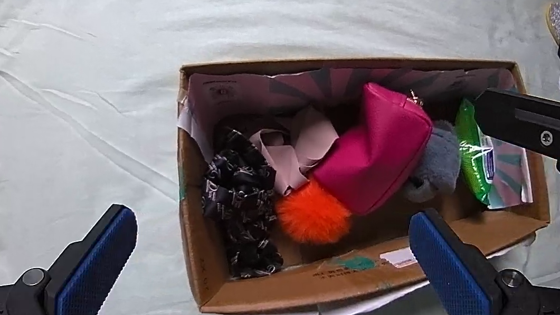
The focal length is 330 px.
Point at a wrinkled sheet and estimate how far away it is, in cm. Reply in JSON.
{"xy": [116, 31], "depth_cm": 33.1}
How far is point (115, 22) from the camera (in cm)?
33.4
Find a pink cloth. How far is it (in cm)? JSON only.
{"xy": [301, 148], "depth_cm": 27.3}
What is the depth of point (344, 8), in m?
0.360
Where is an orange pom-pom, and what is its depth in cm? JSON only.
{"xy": [314, 216], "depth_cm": 25.1}
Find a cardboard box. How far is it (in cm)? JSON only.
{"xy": [216, 258], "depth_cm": 23.3}
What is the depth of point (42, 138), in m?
0.292
